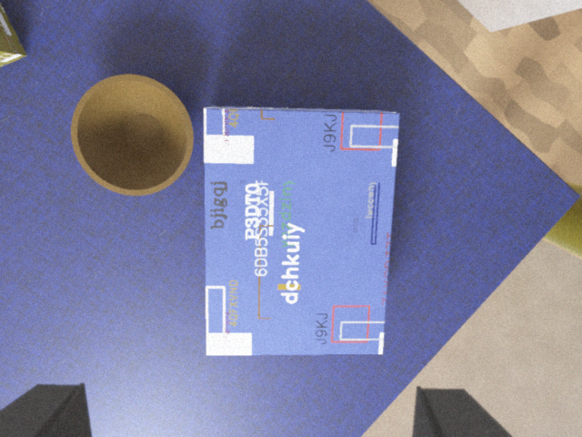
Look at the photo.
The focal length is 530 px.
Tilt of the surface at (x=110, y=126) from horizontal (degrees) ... 53
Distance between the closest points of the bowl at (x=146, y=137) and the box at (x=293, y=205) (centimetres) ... 1.1
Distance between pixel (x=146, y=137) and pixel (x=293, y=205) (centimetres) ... 15.7
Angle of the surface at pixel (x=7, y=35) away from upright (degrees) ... 0
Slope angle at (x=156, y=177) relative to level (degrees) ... 64
